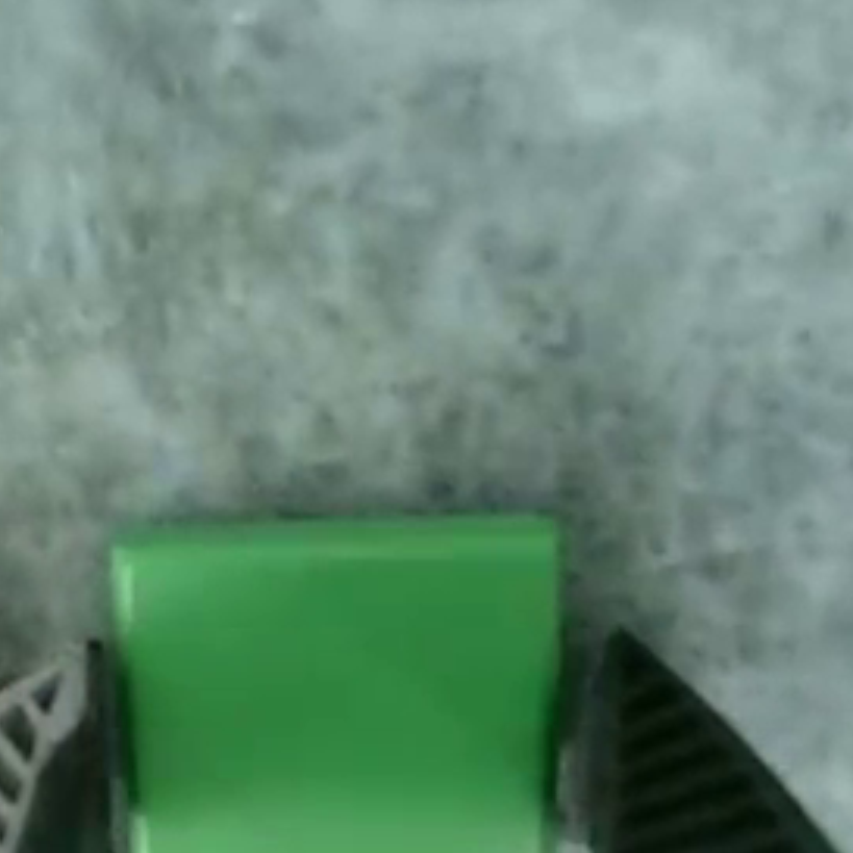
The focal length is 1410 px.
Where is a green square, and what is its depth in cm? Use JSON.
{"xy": [339, 685], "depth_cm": 11.4}
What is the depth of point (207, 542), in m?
0.11
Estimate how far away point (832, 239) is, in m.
0.11
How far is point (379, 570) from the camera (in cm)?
11.1
